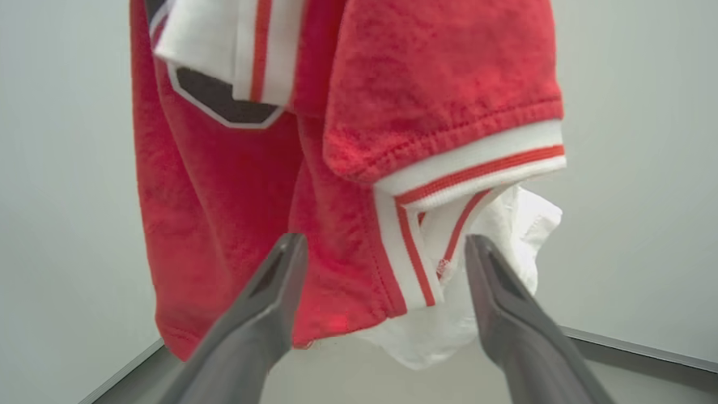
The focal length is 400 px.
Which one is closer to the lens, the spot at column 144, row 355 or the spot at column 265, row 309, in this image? spot at column 265, row 309
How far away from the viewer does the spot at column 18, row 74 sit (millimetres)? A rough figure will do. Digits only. 528
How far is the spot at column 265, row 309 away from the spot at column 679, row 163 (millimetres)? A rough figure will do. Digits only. 668
